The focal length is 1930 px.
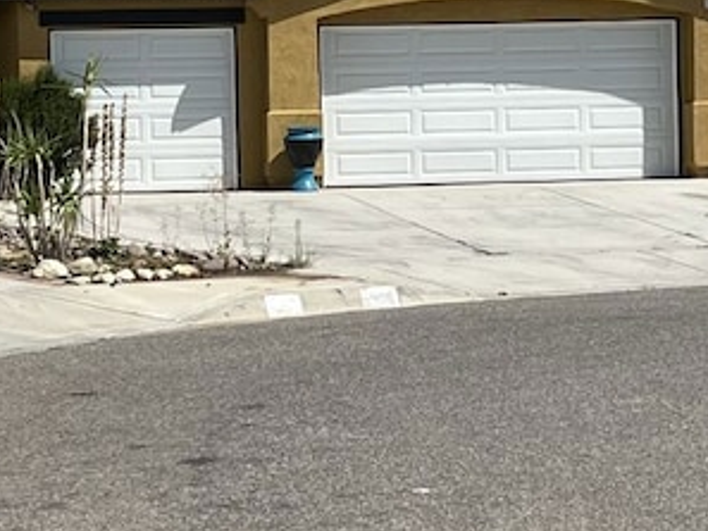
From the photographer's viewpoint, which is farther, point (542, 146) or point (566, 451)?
point (542, 146)

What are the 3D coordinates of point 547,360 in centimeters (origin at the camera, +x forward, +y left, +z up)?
(1256, -123, -61)

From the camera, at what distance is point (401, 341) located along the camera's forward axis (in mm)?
13910

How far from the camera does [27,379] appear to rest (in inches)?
494

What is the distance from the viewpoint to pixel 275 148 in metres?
27.3

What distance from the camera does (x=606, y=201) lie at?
2559 cm

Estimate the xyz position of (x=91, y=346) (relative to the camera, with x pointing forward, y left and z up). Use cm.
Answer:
(1450, 197, -61)

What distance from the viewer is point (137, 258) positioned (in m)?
19.1

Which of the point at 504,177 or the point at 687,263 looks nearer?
the point at 687,263

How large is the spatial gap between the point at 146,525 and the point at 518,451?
2.17 metres

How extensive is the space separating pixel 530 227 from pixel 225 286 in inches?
246

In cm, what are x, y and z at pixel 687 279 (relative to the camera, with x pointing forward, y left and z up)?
(1926, -325, -13)

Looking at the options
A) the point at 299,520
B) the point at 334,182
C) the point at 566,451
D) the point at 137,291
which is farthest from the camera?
the point at 334,182

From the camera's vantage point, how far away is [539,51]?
28350 mm

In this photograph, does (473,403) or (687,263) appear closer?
(473,403)

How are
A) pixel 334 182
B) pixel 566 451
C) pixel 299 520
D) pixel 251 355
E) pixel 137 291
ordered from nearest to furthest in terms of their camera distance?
pixel 299 520 → pixel 566 451 → pixel 251 355 → pixel 137 291 → pixel 334 182

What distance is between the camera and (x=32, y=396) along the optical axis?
11.7 meters

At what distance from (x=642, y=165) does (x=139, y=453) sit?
20.0 metres

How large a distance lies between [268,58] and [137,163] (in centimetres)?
239

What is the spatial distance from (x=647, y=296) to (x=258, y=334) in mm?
4233

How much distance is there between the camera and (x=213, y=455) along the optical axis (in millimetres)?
9366

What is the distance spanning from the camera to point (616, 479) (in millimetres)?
8611

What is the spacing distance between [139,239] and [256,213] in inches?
122
